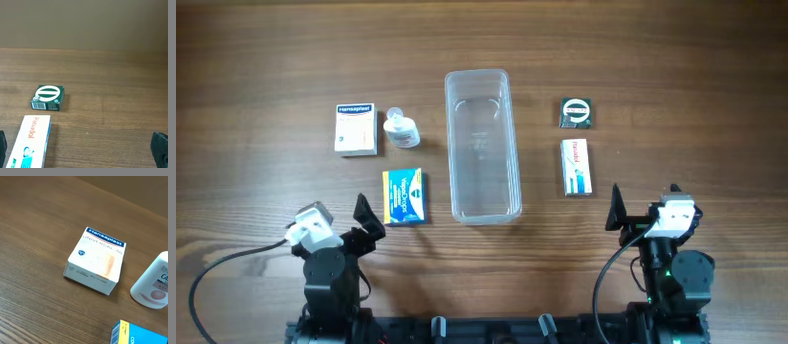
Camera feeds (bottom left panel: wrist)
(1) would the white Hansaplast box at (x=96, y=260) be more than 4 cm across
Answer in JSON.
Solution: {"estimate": true}
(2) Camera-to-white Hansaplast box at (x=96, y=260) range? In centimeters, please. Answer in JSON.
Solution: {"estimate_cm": 27.8}
